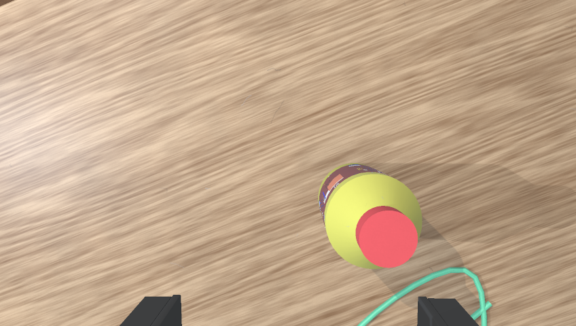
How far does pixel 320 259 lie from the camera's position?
343 mm

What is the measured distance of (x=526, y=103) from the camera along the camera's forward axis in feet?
1.078

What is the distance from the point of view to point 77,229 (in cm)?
34.6

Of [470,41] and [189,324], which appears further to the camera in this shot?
[189,324]

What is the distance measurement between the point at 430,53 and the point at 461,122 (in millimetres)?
62

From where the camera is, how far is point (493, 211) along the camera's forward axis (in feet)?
1.102

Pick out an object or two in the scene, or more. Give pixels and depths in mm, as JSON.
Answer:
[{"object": "bottle", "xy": [369, 216], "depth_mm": 206}]

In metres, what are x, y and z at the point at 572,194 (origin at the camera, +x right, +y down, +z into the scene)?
(0.236, 0.026, 0.333)

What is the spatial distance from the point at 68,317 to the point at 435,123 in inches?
14.05

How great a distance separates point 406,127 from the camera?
0.332m

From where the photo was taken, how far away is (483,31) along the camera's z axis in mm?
325

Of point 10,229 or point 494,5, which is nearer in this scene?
point 494,5

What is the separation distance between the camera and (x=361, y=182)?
0.788ft

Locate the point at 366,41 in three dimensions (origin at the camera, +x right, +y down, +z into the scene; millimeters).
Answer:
(64, -100, 328)

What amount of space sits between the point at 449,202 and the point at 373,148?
0.256 feet

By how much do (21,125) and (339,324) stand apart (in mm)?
320

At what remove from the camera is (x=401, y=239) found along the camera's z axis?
0.206 metres
